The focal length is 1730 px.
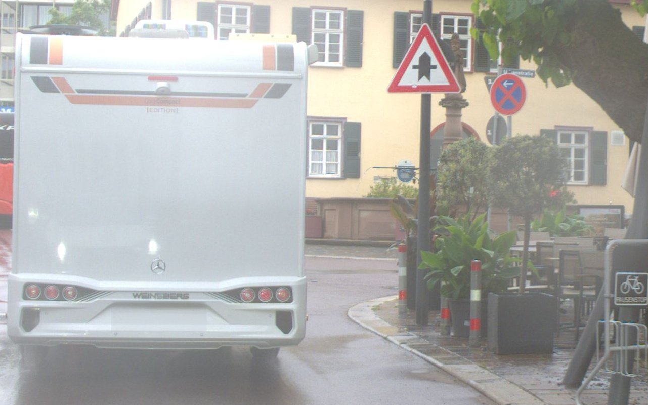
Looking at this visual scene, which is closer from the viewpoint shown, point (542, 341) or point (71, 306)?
point (71, 306)

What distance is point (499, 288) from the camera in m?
16.6

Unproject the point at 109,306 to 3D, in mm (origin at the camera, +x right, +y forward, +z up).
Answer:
(-1560, 12613, -750)

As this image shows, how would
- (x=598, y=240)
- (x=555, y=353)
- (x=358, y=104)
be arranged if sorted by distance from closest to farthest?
(x=555, y=353) < (x=598, y=240) < (x=358, y=104)

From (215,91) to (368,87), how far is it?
3557cm

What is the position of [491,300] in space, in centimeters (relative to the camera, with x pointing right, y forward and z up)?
(152, 1570, -89)

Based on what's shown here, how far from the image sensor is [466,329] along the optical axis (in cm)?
1700

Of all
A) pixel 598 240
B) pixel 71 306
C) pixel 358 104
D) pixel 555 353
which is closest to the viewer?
pixel 71 306

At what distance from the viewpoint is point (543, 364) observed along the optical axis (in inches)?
600

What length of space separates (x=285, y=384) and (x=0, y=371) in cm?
207

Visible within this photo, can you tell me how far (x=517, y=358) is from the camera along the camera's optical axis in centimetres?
1488

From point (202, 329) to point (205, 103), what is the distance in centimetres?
165

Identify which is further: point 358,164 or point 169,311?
point 358,164

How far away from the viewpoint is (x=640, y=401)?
11.5 meters

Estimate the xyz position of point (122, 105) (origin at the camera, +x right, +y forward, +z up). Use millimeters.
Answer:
(-1472, 12667, 706)

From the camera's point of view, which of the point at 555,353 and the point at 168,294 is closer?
the point at 168,294

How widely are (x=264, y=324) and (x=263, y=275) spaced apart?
1.21 feet

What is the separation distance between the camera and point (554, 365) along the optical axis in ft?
47.0

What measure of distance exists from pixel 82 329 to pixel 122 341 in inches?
11.7

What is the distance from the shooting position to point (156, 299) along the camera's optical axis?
41.6 ft

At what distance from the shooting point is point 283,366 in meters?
14.3

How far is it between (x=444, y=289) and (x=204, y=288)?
168 inches

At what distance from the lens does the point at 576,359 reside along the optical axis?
14899 mm
